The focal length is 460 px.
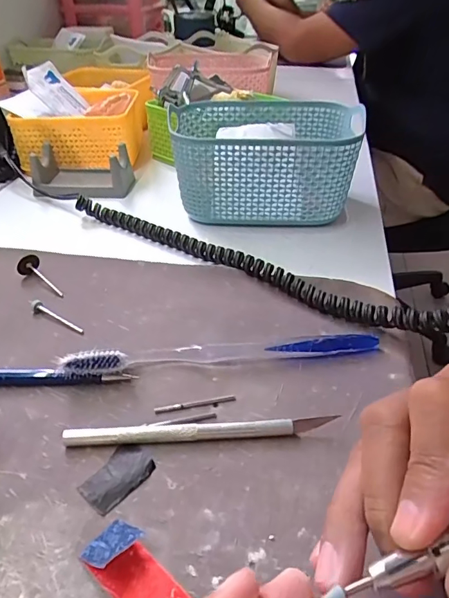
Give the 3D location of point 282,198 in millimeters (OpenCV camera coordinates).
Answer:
(50, -88, 399)

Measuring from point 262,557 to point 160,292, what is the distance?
0.647 feet

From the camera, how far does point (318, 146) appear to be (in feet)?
1.196

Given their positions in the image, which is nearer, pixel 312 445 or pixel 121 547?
pixel 121 547

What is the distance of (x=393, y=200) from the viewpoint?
1.093 meters

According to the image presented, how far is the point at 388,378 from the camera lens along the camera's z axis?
27.0 cm

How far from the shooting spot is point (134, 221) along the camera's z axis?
1.352 feet

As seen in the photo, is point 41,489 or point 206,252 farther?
point 206,252

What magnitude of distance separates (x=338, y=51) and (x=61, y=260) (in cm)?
100.3

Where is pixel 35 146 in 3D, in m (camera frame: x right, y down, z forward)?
(-0.209, -0.168, 0.507)

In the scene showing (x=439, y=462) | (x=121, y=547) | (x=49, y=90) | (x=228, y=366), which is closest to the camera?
(x=439, y=462)

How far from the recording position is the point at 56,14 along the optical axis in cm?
90.2

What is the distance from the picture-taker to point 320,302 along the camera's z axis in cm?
31.7

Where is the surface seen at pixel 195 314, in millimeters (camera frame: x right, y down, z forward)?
(-20, 10, 318)

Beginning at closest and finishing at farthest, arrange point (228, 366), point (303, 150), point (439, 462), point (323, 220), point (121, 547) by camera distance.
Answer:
1. point (439, 462)
2. point (121, 547)
3. point (228, 366)
4. point (303, 150)
5. point (323, 220)

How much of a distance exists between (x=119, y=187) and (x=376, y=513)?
0.406 metres

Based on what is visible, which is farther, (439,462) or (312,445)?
(312,445)

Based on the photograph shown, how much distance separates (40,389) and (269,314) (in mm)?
154

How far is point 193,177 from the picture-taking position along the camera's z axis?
15.53 inches

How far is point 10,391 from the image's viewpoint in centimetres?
26.2

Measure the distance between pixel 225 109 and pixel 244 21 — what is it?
1.076 meters

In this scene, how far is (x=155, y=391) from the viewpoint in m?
0.262

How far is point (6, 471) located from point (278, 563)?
13.3cm
